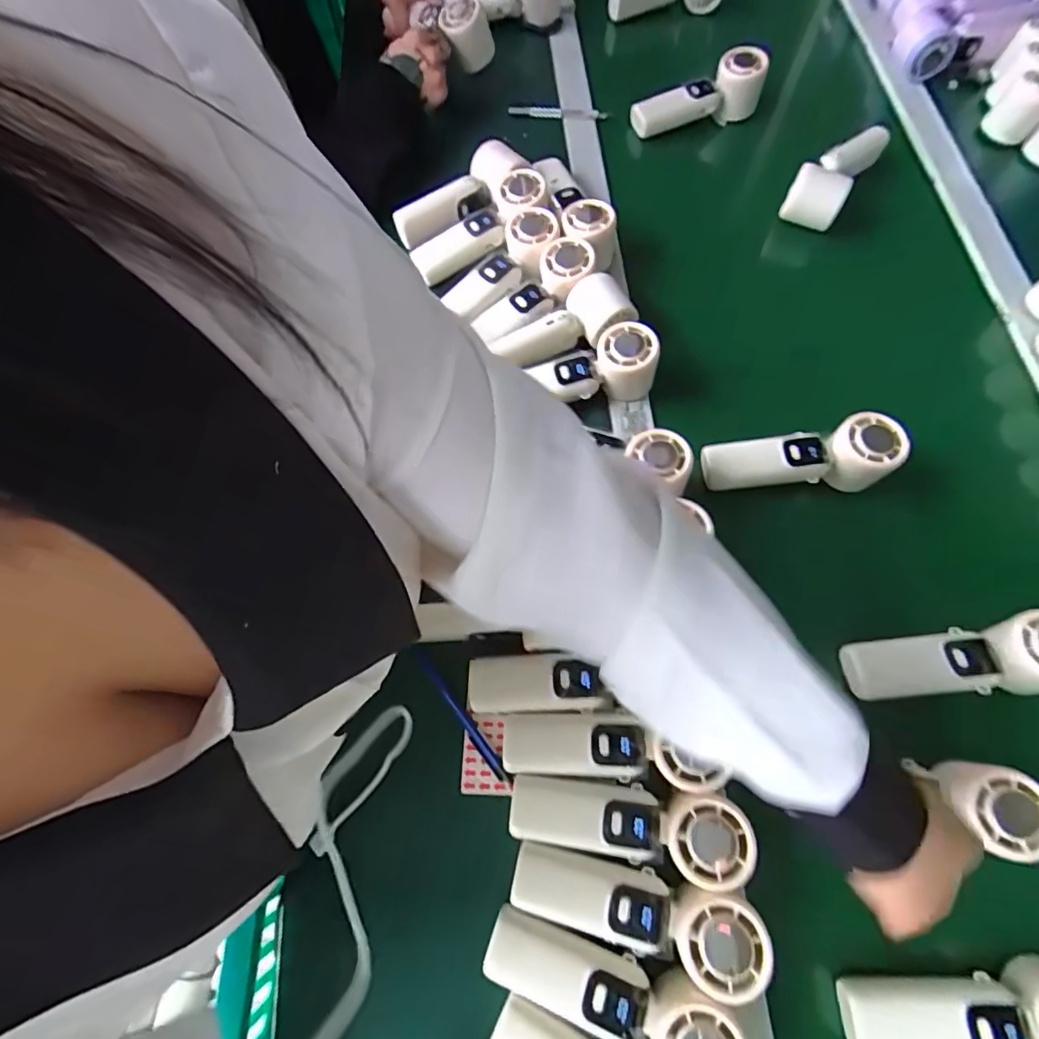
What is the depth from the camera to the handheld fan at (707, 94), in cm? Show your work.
Edges: (635, 134), (769, 58)
Physical size parallel to the image plane: about 19.8 cm
Size in the image = sqrt((769 - 635)^2 + (134 - 58)^2) = 154 px
Focal length: about 530 px
Distance from the camera = focal length * physical size / size in the image = 530 * 19.8 / 154 = 68.1 cm
